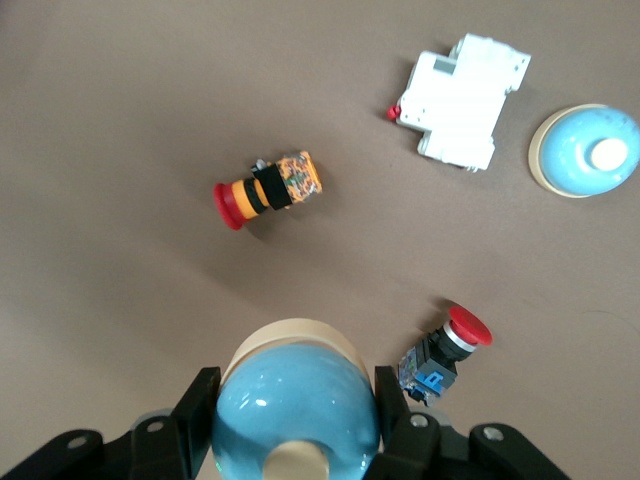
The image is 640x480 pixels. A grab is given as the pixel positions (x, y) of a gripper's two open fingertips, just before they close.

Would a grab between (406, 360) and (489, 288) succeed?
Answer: No

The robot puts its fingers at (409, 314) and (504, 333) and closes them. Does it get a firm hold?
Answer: Yes

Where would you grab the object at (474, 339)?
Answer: [[410, 329], [463, 364]]

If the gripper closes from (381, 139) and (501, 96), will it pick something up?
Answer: No

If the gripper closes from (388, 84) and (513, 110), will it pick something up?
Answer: Yes

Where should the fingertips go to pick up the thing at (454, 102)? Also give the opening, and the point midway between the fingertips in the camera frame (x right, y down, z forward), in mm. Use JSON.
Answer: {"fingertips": [[387, 86], [499, 124]], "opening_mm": 84, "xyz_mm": [86, -97, 273]}

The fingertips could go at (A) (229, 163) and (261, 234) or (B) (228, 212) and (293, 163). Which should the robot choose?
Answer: A

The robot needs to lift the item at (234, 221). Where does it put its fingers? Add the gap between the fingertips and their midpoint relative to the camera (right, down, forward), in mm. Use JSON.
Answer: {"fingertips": [[255, 148], [287, 219]], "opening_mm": 60, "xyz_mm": [-39, -44, 300]}

